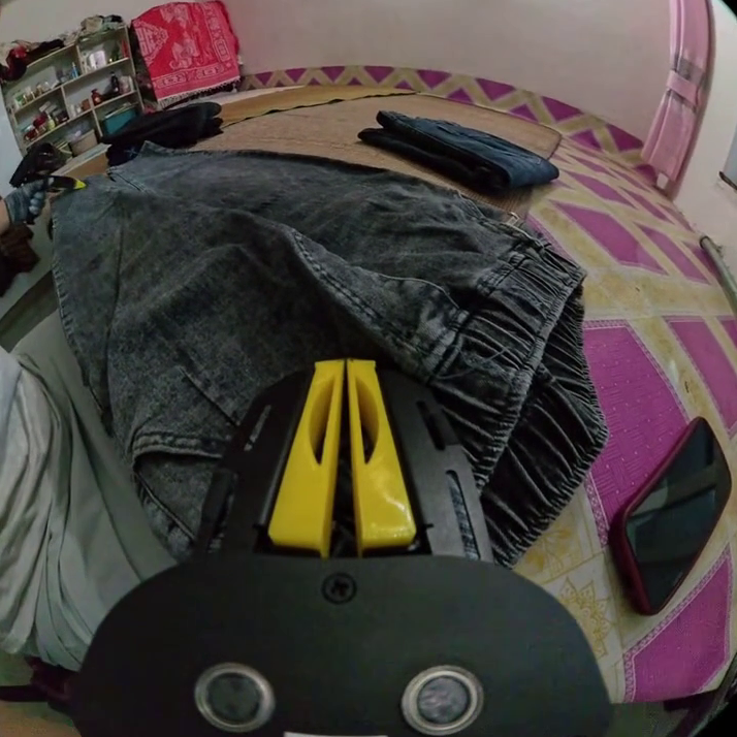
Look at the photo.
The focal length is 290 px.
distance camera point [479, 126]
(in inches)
33.9 in.
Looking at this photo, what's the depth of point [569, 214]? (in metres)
0.428 m.
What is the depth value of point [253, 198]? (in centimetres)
36.0 cm.
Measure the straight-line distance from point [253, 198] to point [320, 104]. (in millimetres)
1131 mm.
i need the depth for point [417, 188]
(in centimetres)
36.4 cm.
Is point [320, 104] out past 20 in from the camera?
Yes.
